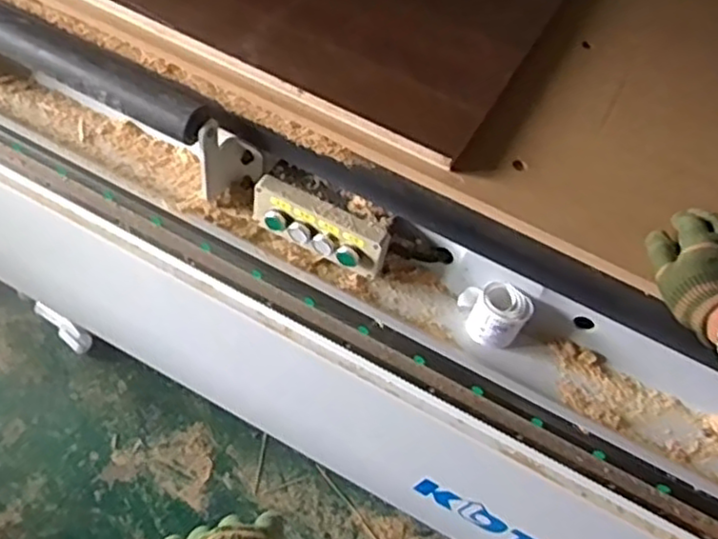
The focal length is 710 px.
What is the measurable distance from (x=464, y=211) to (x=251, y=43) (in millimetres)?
344

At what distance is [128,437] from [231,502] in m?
0.27

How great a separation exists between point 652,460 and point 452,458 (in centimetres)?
43.6

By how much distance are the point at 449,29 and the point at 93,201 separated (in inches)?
21.86

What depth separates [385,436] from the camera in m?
1.24

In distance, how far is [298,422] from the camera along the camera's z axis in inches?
52.69

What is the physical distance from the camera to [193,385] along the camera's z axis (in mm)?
1435

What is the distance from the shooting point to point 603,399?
2.751ft

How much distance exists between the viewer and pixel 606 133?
0.89 meters

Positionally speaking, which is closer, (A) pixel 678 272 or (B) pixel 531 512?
(A) pixel 678 272

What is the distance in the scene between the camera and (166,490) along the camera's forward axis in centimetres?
149.5

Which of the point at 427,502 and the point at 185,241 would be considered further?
the point at 427,502

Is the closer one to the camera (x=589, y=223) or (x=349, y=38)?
(x=589, y=223)

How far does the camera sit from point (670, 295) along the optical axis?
73.6 cm

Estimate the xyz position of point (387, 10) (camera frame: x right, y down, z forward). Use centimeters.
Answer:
(3.8, -34.8, 96.0)

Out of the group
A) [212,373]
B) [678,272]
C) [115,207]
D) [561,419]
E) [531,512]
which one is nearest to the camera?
[678,272]

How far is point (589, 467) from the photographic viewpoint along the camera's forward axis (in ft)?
2.94

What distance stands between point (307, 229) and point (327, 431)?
1.862 feet

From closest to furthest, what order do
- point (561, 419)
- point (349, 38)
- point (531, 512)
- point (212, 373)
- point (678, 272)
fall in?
point (678, 272), point (561, 419), point (349, 38), point (531, 512), point (212, 373)

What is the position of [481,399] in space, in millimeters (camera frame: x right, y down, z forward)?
(155, 165, 906)

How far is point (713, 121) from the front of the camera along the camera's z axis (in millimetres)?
923

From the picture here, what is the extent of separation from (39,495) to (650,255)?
4.217ft

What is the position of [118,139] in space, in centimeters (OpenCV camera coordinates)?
(-33.4, -18.1, 99.1)
